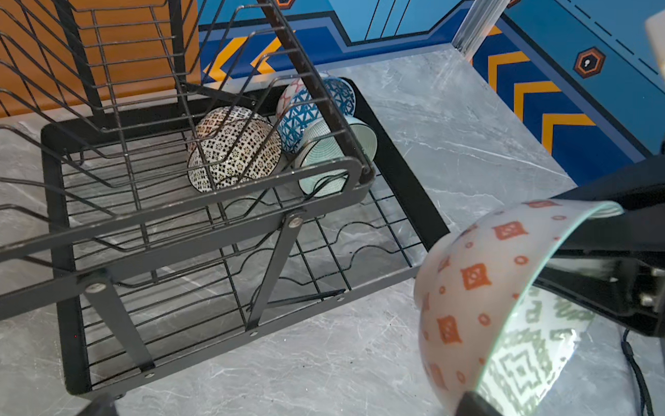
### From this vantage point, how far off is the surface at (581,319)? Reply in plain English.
From where the picture was taken, the surface at (581,319) is about 21.5 centimetres away.

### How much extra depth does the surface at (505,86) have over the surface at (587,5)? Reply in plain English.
The difference in camera distance, the surface at (505,86) minus the surface at (587,5), is 14.6 centimetres.

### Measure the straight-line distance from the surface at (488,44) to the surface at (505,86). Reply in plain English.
The surface at (488,44) and the surface at (505,86) are 9.4 centimetres apart.

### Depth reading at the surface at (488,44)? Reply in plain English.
The depth of the surface at (488,44) is 80.2 centimetres.

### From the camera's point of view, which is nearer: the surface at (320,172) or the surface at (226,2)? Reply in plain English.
When the surface at (320,172) and the surface at (226,2) are compared by distance to the camera, the closer is the surface at (320,172).

